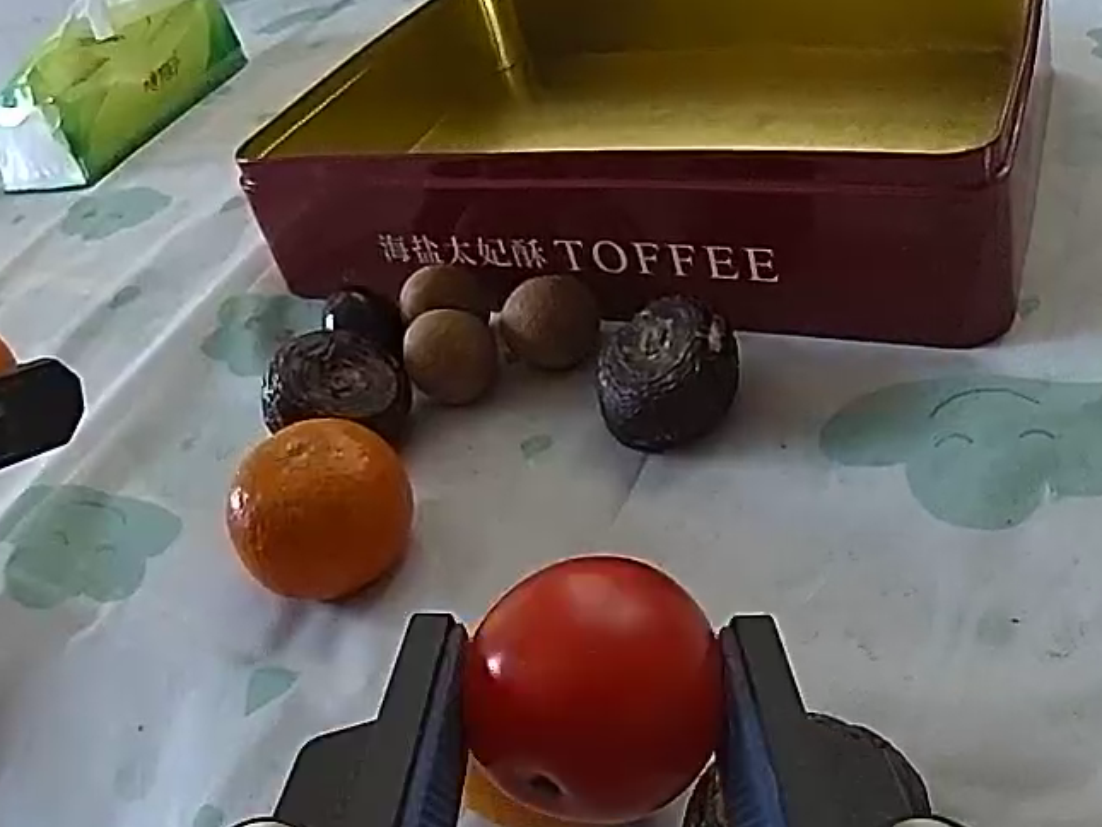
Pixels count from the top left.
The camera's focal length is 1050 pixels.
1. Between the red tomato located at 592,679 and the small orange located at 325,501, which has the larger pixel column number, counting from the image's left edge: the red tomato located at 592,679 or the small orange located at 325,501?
The red tomato
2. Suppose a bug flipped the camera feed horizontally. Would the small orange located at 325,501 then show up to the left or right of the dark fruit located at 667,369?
Right
